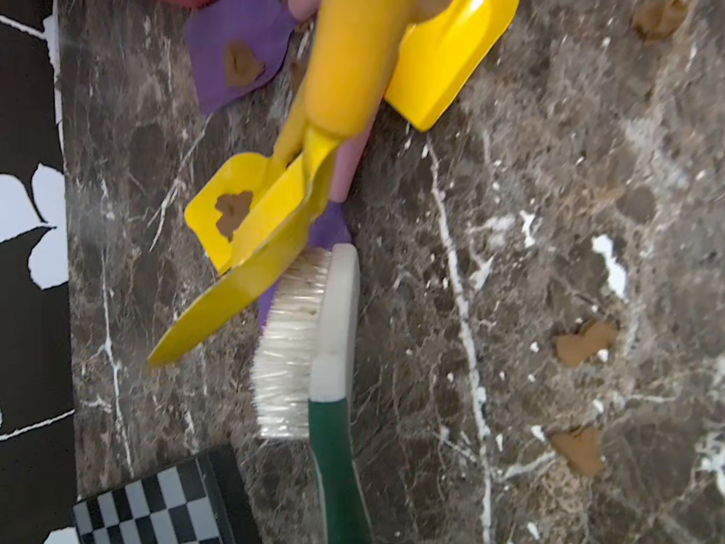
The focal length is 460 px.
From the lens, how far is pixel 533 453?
25.8cm

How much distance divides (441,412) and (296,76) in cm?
24.2

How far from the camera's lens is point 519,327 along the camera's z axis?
0.26 metres

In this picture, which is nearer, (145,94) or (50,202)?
(145,94)

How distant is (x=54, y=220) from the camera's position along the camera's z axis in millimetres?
566

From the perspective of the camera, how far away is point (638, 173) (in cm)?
23.1

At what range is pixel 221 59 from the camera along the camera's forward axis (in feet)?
1.19

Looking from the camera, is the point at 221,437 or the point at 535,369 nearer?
the point at 535,369

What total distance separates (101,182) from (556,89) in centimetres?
45.1

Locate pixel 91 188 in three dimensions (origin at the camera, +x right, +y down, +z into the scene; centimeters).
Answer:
(-29.9, -8.4, 50.5)

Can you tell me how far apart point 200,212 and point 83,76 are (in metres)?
0.26

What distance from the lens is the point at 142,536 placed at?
0.43 meters

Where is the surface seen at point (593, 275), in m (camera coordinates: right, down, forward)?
(0.118, 0.003, 0.242)

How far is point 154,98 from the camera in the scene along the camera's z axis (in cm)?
43.7

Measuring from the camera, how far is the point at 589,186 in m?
0.24

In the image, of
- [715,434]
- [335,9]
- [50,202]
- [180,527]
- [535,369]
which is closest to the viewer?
[335,9]

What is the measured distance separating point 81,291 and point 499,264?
0.48 m

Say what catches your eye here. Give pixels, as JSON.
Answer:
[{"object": "green brush", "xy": [335, 312]}]
